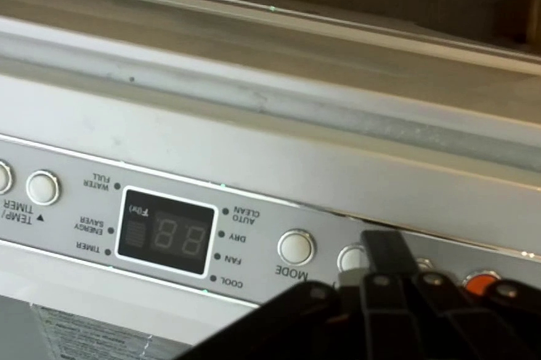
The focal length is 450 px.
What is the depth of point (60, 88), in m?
0.19
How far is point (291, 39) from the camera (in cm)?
26.5
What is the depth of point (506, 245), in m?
0.18
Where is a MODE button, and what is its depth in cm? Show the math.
Position in the image: (295, 247)
Edges: (278, 248), (315, 248)
Size in the image = 315 - 278 = 37 px
Actual size ~ 1.5 cm
Depth = focal length * actual size / size in the image = 450 * 1.5 / 37 = 18.2 cm
